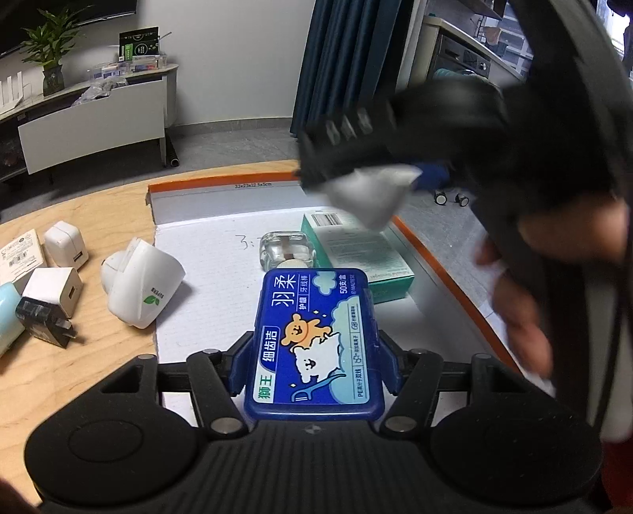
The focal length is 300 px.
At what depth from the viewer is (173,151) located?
119.2 centimetres

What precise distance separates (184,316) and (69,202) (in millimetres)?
279

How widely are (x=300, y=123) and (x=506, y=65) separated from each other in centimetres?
165.2

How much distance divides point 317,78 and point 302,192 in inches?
48.35

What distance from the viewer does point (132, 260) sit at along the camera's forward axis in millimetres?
173

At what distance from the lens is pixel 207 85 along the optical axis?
125.6 cm

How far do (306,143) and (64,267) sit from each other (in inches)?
9.92

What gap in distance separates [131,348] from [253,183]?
0.651ft

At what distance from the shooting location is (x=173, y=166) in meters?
1.143

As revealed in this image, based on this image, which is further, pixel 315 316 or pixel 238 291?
pixel 238 291

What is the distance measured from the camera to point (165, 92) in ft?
2.691

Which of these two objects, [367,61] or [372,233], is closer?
[372,233]

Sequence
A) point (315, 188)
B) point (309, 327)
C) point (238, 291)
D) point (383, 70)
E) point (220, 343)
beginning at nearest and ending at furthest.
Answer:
point (309, 327)
point (315, 188)
point (220, 343)
point (238, 291)
point (383, 70)

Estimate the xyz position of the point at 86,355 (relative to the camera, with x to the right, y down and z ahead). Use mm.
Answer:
(-174, 64, 169)

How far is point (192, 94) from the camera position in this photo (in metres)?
1.253

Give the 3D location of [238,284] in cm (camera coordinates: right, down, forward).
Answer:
(-6.5, 1.1, 24.5)

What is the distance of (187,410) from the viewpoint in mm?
161

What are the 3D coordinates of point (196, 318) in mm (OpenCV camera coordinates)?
(-91, 36, 213)

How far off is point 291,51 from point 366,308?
1681 mm

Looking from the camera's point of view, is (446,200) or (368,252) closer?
(368,252)

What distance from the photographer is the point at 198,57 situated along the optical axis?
1111 millimetres

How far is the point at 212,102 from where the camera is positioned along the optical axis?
134.5 centimetres

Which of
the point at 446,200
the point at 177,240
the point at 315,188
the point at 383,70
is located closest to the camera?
the point at 315,188
